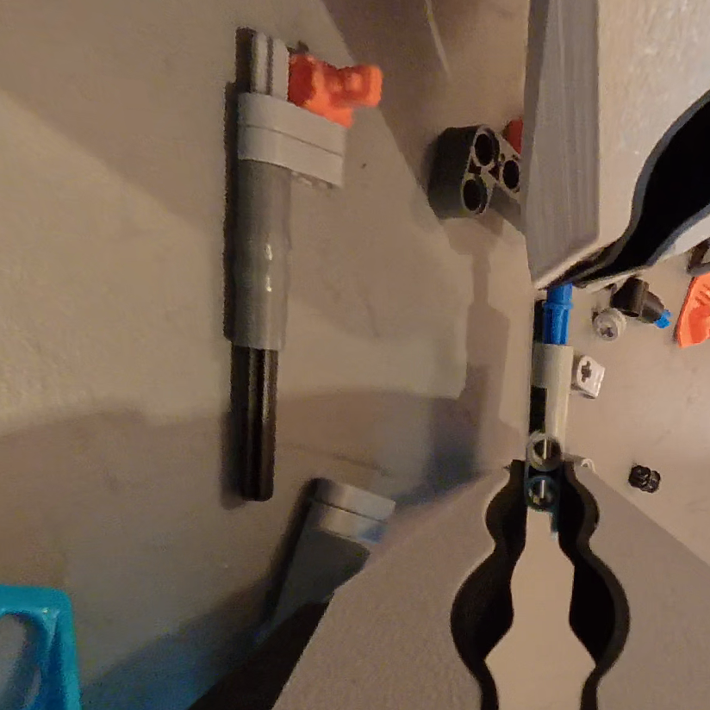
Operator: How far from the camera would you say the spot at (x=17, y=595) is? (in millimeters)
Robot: roughly 94 mm
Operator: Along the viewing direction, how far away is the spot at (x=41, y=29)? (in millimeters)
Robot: roughly 98 mm
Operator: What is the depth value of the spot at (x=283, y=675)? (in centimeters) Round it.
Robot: roughly 8 cm
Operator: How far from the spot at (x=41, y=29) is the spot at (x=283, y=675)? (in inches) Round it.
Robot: roughly 3 in
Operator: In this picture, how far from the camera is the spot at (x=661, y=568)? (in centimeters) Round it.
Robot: roughly 9 cm
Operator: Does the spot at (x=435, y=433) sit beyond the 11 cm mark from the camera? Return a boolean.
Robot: true
